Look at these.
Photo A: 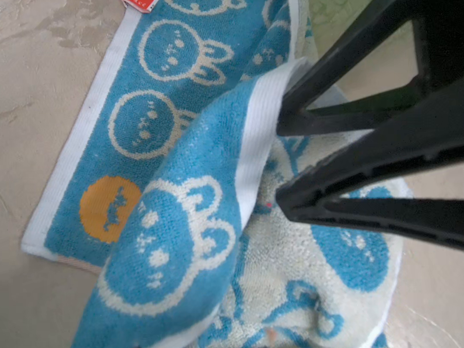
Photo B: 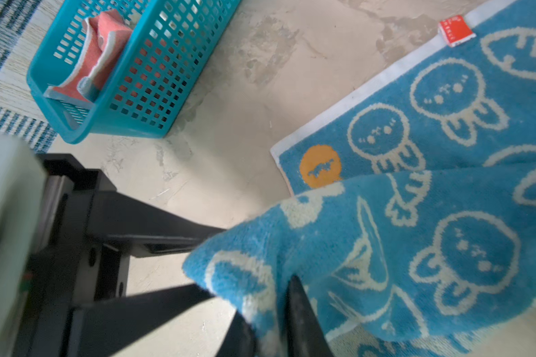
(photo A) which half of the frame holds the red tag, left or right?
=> left
